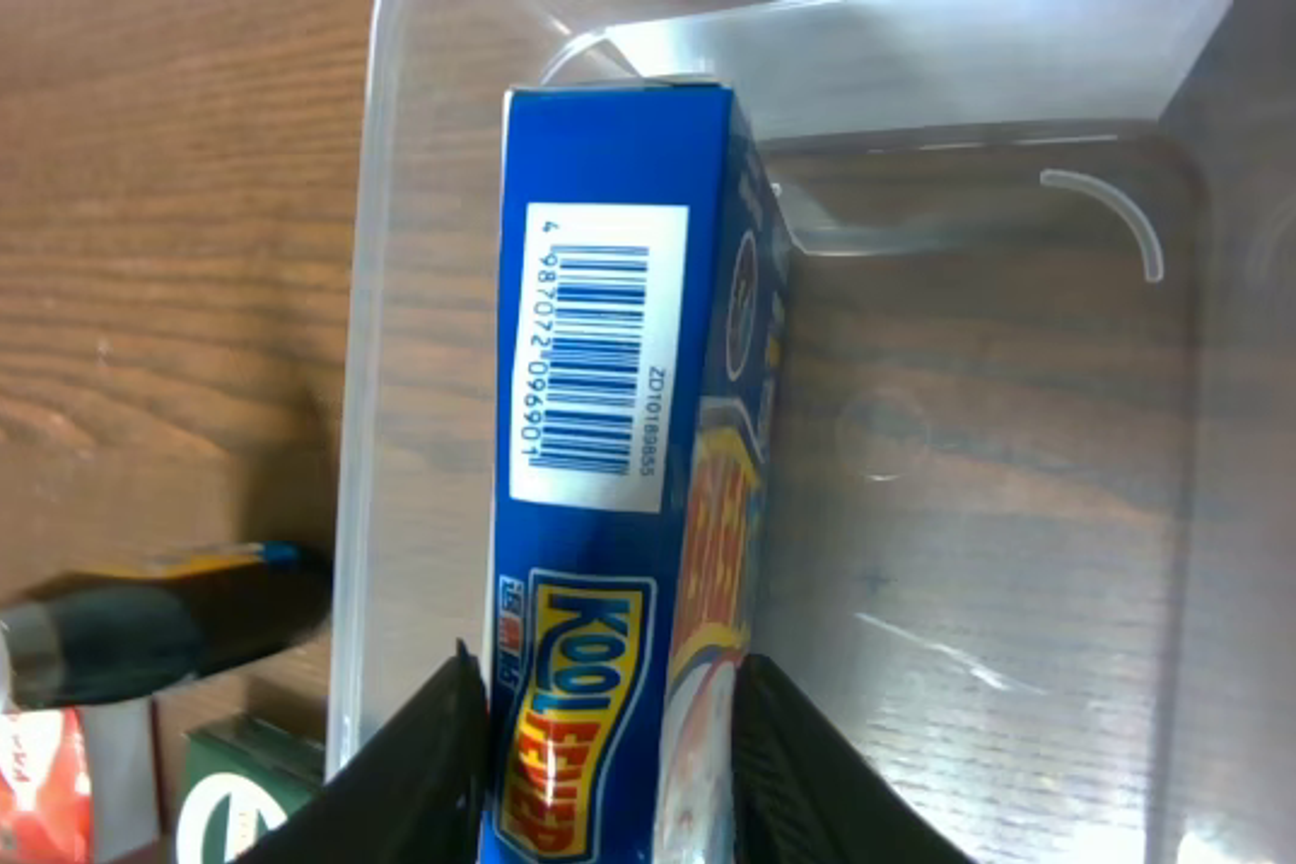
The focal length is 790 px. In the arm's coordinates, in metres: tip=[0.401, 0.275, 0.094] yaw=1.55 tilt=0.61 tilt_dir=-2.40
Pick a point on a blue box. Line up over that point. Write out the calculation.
Blue box: pixel (645, 232)
Spot straight below the gripper: (606, 718)
Gap right in the picture: about 0.010 m
Gap up in the picture: about 0.055 m
Picture right, in the arm's axes = (cos(yaw), sin(yaw)) = (cos(1.55), sin(1.55)) = (0.021, 1.000)
Picture up, in the arm's axes = (-sin(yaw), cos(yaw)) = (-1.000, 0.021)
Move = gap right * picture right + gap up * picture up = 0.010 * (0.021, 1.000) + 0.055 * (-1.000, 0.021) = (-0.055, 0.011) m
Goal = tip + move = (0.401, 0.275) + (-0.055, 0.011) = (0.346, 0.286) m
Distance to move = sqrt((-0.055)^2 + 0.011^2) = 0.056 m
Lined up before moving (within 0.02 m)? 0.056 >= 0.02, so no
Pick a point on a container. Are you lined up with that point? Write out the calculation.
Container: pixel (1075, 616)
Spot straight below the gripper: (606, 718)
Gap right in the picture: about 0.058 m
Gap up in the picture: about -0.004 m
Picture right, in the arm's axes = (cos(yaw), sin(yaw)) = (cos(1.55), sin(1.55)) = (0.021, 1.000)
Picture up, in the arm's axes = (-sin(yaw), cos(yaw)) = (-1.000, 0.021)
Move = gap right * picture right + gap up * picture up = 0.058 * (0.021, 1.000) + (-0.004) * (-1.000, 0.021) = (0.005, 0.058) m
Goal = tip + move = (0.401, 0.275) + (0.005, 0.058) = (0.406, 0.333) m
Distance to move = sqrt(0.005^2 + 0.058^2) = 0.058 m
Lined up (within 0.02 m)? 0.058 >= 0.02, so no
